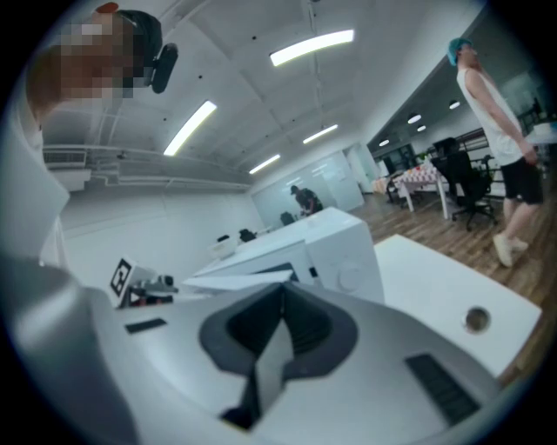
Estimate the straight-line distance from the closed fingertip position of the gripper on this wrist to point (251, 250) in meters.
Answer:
0.23

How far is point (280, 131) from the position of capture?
4.18 m

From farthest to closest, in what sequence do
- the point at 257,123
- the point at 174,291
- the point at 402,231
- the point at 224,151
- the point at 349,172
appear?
the point at 349,172 → the point at 224,151 → the point at 257,123 → the point at 402,231 → the point at 174,291

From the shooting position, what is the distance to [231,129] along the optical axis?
3171 millimetres

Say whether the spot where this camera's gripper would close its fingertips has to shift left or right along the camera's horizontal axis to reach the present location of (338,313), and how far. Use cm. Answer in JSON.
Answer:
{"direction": "right", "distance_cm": 3.7}

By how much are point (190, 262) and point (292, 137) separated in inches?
213.09

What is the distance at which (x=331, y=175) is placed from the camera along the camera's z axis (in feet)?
15.81

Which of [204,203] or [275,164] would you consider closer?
[204,203]

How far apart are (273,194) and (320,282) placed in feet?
17.72

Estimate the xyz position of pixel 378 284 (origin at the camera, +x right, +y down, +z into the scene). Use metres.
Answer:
(0.156, 0.107, 0.172)

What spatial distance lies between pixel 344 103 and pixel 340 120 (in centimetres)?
107.4

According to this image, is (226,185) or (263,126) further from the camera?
(226,185)

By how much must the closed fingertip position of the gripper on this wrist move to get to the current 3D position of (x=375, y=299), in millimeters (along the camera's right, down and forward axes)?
(167, 85, 69)

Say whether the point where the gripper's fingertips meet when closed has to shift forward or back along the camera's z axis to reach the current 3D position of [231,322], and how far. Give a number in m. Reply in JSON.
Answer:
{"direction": "back", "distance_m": 0.053}

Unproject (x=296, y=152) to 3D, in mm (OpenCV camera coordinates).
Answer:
(593, -2723, 5031)

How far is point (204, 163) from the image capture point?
12.333 feet

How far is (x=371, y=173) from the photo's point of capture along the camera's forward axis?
14.565 ft

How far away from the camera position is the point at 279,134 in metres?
4.21

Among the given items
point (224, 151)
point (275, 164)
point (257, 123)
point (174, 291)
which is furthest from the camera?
point (275, 164)

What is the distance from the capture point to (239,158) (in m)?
4.74

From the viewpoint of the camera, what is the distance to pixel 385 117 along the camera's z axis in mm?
2416

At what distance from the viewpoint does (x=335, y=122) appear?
4.39 m

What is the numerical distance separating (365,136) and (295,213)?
4.12 metres

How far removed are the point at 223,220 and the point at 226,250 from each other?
408.2 cm

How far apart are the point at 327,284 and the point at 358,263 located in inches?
2.30

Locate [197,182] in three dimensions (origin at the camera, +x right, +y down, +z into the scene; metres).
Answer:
(-2.343, -1.002, 3.236)

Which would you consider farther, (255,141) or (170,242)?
(255,141)
